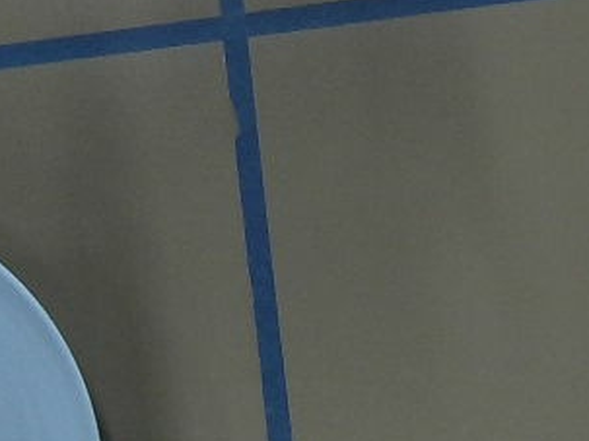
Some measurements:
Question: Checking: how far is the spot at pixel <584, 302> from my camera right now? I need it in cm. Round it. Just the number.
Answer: 37

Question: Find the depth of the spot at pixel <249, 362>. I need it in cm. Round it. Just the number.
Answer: 37

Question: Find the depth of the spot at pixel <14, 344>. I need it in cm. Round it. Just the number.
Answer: 36

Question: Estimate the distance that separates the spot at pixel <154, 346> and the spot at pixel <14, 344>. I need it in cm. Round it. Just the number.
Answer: 6

